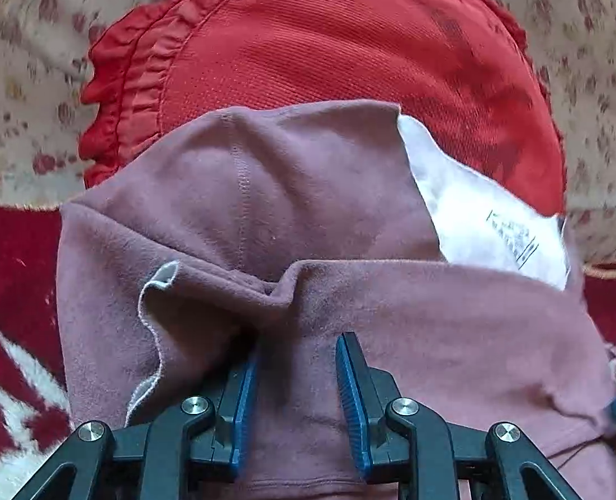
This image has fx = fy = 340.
1. Q: distance between the surface at 417,259 and the surface at 457,120?
1) 3.7 inches 2) 2.3 inches
1)
2. Find out if the surface at 41,237 is farther than 11 inches from the camera
1) Yes 2) No
2)
3. What is the depth value of the surface at 90,245?
1) 3.9 inches 2) 2.2 inches
1)
4. Which is the more faraway one, the surface at 269,252 or the surface at 417,259?
1) the surface at 417,259 2) the surface at 269,252
1)
5. How much distance separates the camera from the surface at 330,167?
1) 23.1 inches 2) 46.8 inches 3) 11.4 inches 4) 5.6 inches
4)
6. What's the camera's distance to the surface at 457,120?
1) 7.1 inches 2) 14.7 inches 3) 3.4 inches
1)
7. Find the distance between the surface at 41,237 and the surface at 330,167.
1) 3.7 inches 2) 6.2 inches 3) 2.2 inches
2)
8. Please report the distance between the lens and the surface at 440,89.
1) 12.3 inches 2) 3.8 inches 3) 22.3 inches 4) 6.9 inches
4)
